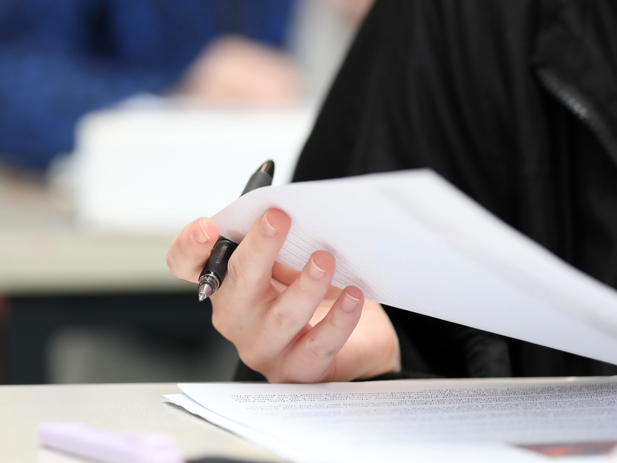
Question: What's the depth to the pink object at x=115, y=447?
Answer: 0.88 m

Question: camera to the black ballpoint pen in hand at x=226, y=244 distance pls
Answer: 1.06 m

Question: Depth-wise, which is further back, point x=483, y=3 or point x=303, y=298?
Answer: Point x=483, y=3

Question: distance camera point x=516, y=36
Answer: 1.37 m

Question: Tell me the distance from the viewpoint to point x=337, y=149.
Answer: 1.41 m

